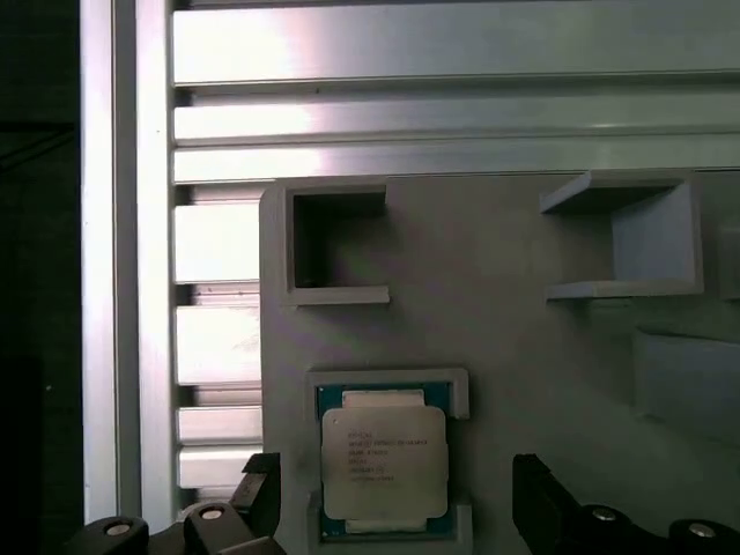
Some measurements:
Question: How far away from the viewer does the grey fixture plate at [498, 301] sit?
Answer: ~17.4 cm

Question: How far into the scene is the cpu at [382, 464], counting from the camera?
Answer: ~15.7 cm

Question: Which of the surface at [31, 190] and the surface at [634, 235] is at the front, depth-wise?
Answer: The surface at [634, 235]

